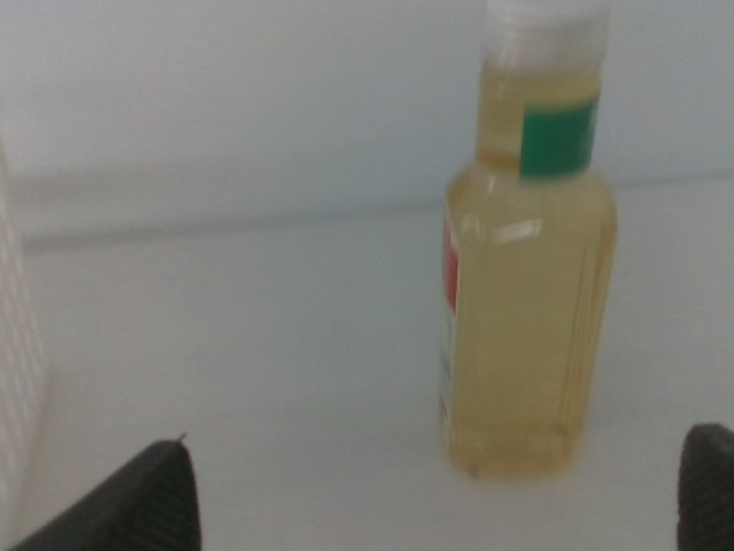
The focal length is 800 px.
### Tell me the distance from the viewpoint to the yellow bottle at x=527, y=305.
11.7 in.

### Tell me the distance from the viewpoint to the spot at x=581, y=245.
10.9 in.

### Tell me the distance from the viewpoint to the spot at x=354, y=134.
20.0 in.

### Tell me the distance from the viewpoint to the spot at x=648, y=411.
15.5 in.

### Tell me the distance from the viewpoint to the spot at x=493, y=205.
11.0 in.

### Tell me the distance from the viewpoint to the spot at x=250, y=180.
20.3 in.

